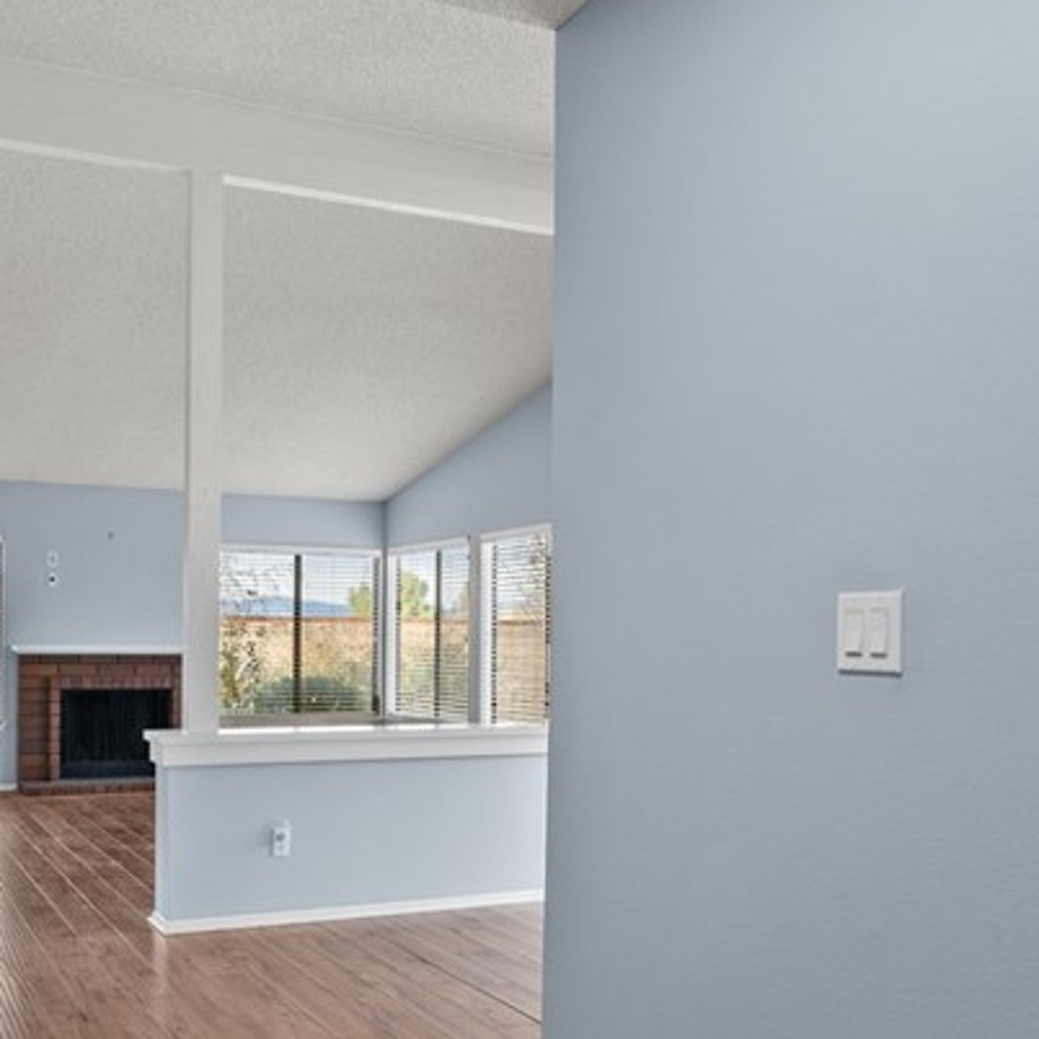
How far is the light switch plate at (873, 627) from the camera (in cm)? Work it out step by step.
Edges: (869, 590), (869, 675)
Actual span ≈ 12.2 cm
Span in pixels = 675 - 590 = 85 px
Focal length ≈ 1180 px
Depth = focal length * actual span / span in pixels = 1180 * 12.2 / 85 = 169.4 cm
